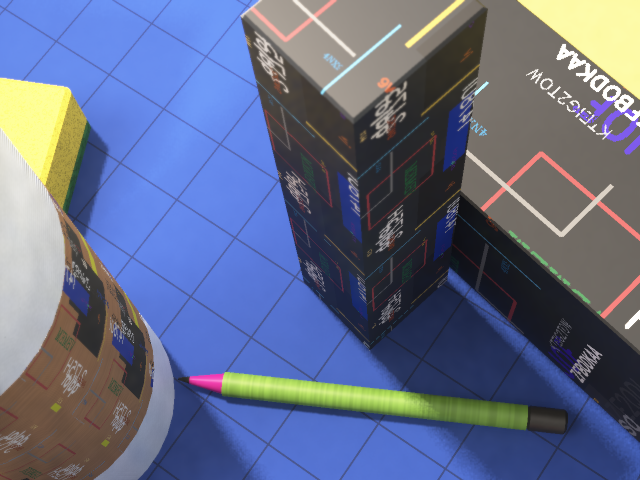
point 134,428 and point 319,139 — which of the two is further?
point 134,428

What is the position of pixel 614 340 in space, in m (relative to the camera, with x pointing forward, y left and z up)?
(0.359, -0.095, -0.032)

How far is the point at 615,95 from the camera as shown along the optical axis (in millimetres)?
382

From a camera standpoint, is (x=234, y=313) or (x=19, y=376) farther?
(x=234, y=313)

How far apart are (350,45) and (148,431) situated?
200 millimetres

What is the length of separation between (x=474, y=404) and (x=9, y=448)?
7.03 inches

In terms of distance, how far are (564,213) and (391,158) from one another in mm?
106

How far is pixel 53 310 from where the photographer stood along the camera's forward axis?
0.926ft

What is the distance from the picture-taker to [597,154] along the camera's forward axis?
375 mm

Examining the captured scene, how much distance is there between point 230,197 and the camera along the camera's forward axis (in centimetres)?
46.1

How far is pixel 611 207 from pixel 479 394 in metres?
0.10

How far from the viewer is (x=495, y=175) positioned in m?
0.37

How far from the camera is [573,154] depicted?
37.5cm

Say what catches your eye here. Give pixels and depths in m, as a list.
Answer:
- box [369,142]: 0.263 m

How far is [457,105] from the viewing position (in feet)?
0.95

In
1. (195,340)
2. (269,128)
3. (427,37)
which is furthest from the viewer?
(195,340)

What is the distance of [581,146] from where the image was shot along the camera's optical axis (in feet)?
1.23

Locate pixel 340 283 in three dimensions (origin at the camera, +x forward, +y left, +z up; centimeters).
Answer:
(38.7, -0.7, -1.5)
